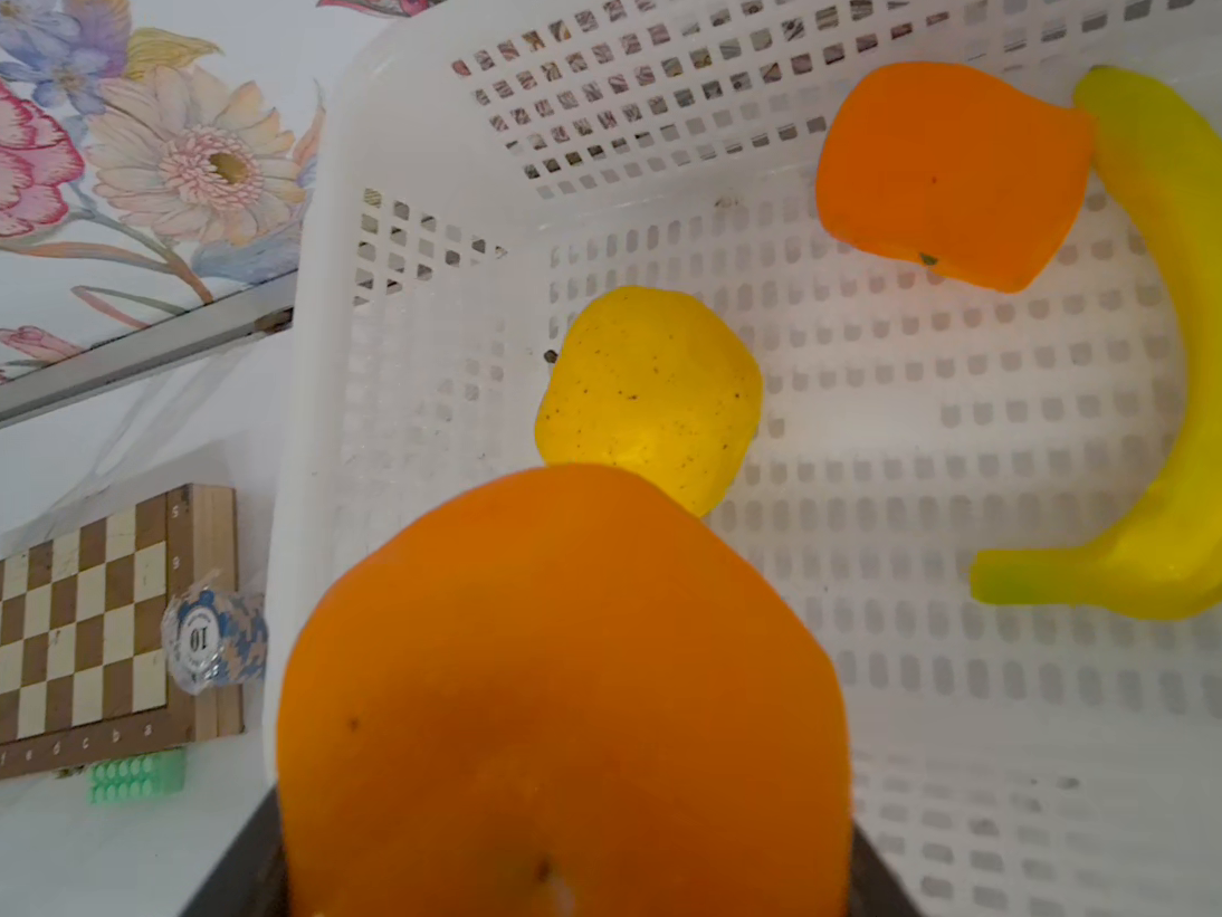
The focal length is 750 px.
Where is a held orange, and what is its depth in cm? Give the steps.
Pixel: (562, 764)
Endpoints: (278, 772), (850, 772)
Size in the image = 850 − 278 = 572 px
Physical size ≈ 5.7 cm
Depth = focal length × physical size / size in the image = 750 × 5.7 / 572 = 7.5 cm
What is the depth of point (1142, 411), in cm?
22.4
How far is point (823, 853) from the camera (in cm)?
7.0
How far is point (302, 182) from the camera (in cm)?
39.0
